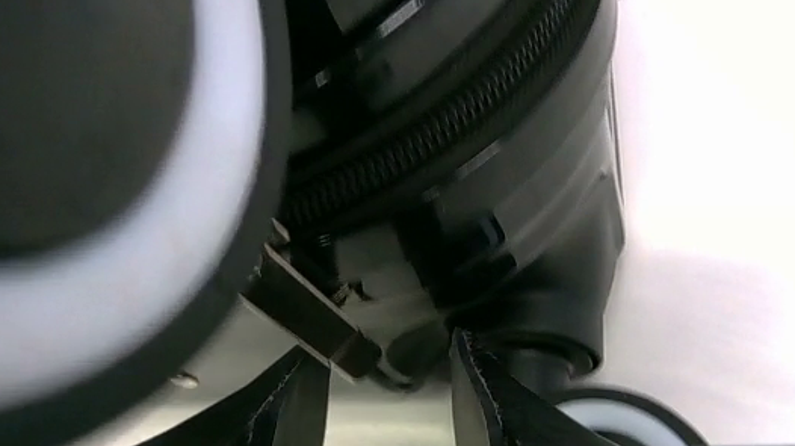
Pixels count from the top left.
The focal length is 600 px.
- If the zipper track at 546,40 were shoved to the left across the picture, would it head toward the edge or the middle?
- the middle
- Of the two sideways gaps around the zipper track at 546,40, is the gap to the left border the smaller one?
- no
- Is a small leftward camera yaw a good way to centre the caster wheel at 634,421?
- no
